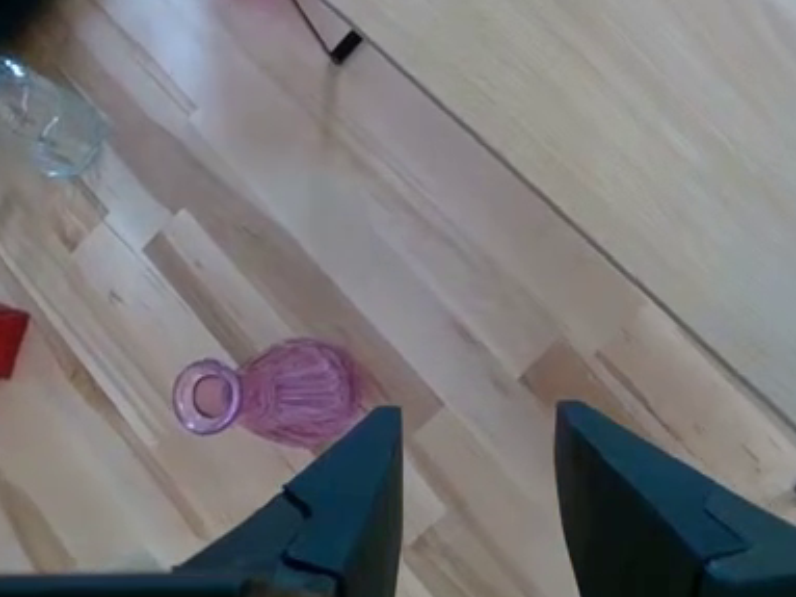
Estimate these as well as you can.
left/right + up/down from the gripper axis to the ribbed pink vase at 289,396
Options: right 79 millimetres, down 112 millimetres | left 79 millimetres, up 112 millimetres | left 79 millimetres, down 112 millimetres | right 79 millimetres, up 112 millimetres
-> left 79 millimetres, down 112 millimetres
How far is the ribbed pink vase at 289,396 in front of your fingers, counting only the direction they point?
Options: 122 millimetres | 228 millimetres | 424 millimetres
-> 228 millimetres
